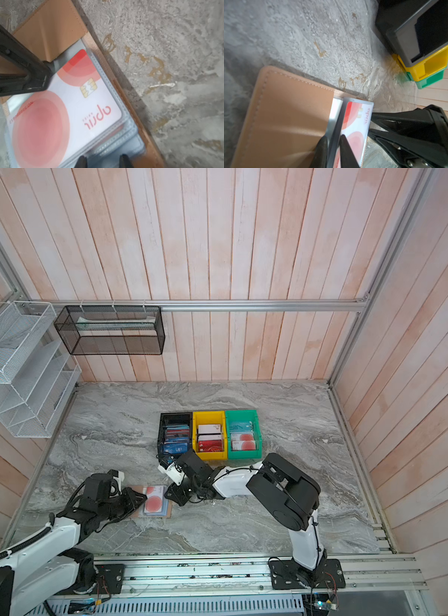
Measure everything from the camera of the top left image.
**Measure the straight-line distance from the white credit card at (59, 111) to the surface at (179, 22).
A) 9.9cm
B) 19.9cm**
A)

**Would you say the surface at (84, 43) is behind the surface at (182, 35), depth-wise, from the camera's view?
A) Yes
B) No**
A)

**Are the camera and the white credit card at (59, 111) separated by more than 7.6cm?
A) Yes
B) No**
A)

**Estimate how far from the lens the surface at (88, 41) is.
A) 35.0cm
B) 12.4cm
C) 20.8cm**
B)

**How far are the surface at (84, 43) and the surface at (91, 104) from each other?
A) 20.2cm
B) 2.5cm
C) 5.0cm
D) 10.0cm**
C)

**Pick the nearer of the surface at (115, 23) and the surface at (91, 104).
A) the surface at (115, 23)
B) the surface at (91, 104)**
B)

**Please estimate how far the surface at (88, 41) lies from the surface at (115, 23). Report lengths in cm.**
2.5cm.

